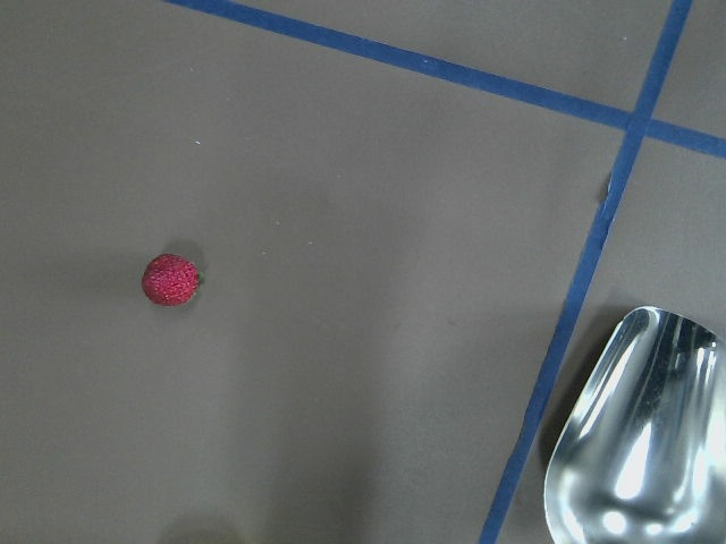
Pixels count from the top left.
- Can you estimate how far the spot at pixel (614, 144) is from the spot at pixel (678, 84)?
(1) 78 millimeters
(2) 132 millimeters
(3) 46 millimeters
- 3
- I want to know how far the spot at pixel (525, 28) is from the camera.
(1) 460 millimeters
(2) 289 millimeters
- 2
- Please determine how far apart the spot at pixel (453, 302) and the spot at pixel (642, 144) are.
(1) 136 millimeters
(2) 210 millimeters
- 1
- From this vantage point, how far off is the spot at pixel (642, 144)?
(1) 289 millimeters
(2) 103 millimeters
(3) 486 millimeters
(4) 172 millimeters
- 1
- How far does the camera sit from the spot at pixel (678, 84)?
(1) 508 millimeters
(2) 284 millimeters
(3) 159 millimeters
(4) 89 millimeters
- 2
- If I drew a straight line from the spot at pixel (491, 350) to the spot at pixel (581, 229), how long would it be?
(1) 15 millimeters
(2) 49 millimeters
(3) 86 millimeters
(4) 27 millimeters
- 3
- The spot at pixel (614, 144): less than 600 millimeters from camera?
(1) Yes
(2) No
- 1
